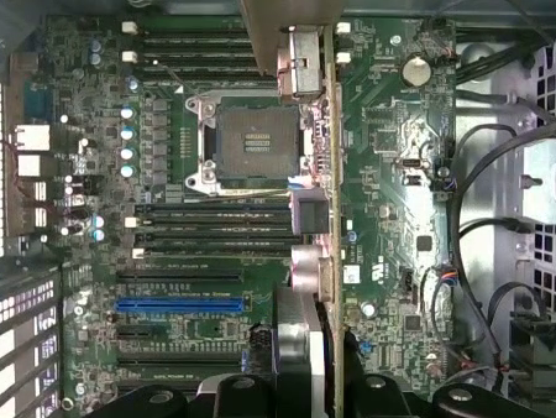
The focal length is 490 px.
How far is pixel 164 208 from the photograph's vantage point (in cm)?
34.9

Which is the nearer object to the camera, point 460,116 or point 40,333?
point 40,333

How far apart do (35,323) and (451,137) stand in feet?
1.022

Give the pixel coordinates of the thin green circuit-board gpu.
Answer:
(326, 207)

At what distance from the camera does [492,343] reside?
331 millimetres

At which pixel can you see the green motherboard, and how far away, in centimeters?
(195, 219), 34.9 centimeters

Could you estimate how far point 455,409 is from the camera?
98 mm

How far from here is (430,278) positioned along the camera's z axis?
1.155ft

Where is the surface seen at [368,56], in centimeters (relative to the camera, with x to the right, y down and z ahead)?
(6.5, -10.9, 34.5)

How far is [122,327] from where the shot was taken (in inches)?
13.96

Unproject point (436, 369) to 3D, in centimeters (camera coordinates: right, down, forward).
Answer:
(11.6, 11.6, 35.4)

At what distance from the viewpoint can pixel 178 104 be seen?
0.346 m

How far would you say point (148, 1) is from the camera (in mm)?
324

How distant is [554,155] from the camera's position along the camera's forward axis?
0.877ft

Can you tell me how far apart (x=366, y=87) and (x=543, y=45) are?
13.1cm

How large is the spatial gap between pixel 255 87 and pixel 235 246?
115 millimetres

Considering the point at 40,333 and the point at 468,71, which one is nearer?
the point at 40,333

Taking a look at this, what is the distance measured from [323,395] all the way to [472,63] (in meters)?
0.318
